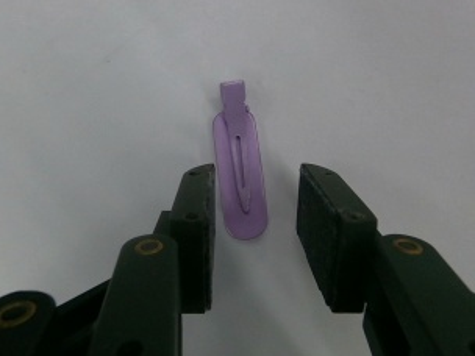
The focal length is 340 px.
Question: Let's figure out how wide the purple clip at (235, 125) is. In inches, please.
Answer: 0.6

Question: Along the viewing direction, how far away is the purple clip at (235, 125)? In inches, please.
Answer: 4.5

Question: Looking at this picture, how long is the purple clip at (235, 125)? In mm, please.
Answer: 53

